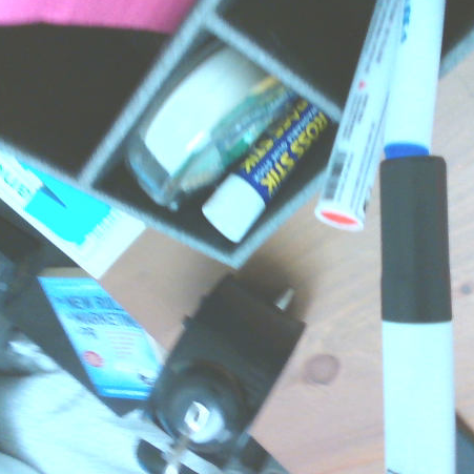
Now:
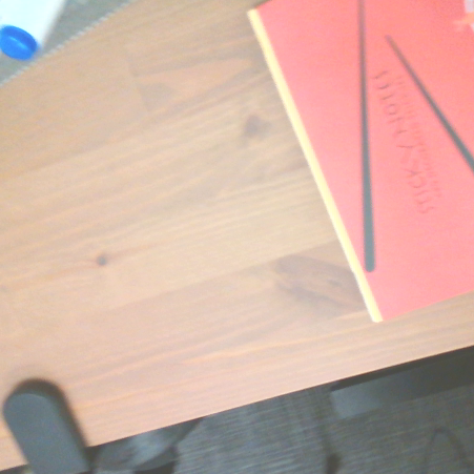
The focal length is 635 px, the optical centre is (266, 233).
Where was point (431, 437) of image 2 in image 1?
out of view
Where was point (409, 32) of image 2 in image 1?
out of view
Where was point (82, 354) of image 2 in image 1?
[466, 375]
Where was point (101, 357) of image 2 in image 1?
out of view
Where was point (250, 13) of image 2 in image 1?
out of view
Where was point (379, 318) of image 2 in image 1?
out of view
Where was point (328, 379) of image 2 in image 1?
out of view
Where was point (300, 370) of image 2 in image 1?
out of view
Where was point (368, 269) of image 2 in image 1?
out of view
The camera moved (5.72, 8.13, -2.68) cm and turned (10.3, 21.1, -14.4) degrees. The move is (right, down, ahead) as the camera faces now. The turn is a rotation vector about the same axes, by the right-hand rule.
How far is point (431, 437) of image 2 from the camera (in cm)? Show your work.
Match in image 1: out of view, so can't triangulate
Depth by eye ≈ 120.0 cm
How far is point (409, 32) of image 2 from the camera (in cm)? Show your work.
Match in image 1: out of view, so can't triangulate
Depth by eye ≈ 30.3 cm
